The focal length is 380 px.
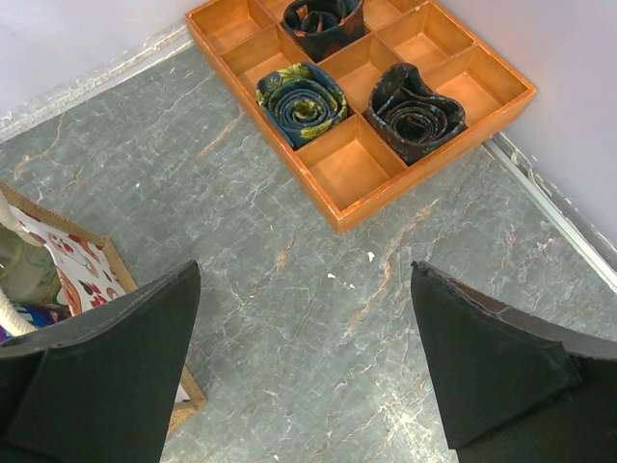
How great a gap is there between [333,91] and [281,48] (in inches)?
5.32

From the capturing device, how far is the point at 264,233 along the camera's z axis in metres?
0.42

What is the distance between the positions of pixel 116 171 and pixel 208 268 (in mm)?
179

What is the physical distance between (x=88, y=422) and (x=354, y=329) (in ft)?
1.04

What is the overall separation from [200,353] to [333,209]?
0.20 m

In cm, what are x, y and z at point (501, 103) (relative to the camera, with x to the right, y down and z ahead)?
(22.9, -15.3, 44.2)

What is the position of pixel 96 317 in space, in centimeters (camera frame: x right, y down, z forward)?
(-5.3, 2.1, 9.3)

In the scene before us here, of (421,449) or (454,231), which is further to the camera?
(454,231)

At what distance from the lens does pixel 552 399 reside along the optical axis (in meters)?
0.06

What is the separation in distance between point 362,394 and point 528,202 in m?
0.27

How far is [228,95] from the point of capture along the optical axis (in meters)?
0.49

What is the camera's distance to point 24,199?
0.30 metres

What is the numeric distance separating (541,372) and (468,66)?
47.4cm

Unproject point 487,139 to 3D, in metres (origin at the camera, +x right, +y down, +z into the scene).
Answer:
(0.222, -0.116, 0.464)

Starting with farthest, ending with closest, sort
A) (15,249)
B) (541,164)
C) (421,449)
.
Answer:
(541,164) → (421,449) → (15,249)

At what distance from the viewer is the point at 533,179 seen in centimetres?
46.7

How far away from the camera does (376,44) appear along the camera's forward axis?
0.45 m

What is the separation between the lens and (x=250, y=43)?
461 millimetres

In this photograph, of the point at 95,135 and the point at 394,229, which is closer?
the point at 394,229

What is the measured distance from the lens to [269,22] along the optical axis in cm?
47.6

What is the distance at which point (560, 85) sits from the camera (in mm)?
379

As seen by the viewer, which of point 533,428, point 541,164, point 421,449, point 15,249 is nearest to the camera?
point 533,428

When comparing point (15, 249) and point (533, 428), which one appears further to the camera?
point (15, 249)
